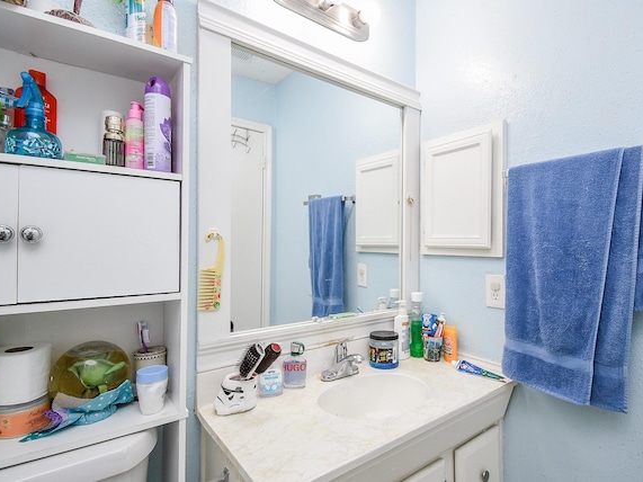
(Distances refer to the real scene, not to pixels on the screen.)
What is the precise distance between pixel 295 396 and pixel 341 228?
0.66m

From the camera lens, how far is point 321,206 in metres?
1.32

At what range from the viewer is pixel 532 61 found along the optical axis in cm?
112

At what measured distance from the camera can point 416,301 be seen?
1.39 metres

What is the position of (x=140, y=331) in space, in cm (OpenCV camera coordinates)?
(-46, 23, 85)

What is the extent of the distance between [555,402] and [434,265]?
2.03 ft

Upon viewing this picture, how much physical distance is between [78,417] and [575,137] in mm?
1493

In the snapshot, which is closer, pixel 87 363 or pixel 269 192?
pixel 87 363

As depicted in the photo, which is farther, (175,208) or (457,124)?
(457,124)

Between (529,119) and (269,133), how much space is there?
896mm

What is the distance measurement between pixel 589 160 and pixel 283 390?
1132 millimetres

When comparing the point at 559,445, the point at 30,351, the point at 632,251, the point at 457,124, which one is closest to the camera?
the point at 30,351

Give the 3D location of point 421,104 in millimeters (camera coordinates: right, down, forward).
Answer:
(454, -619, 1490)

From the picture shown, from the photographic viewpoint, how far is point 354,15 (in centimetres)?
128

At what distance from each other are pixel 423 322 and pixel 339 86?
1.02 metres

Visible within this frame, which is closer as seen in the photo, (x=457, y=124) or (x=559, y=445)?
(x=559, y=445)

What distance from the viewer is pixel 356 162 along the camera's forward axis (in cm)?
141

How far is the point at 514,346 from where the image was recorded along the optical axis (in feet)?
3.54

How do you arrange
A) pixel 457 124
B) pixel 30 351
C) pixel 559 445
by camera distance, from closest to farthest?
pixel 30 351 → pixel 559 445 → pixel 457 124

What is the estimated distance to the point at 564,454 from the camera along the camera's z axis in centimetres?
103

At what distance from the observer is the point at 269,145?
115 centimetres

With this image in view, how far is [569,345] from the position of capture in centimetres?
95

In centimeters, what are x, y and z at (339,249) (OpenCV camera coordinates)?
(8, 3, 136)
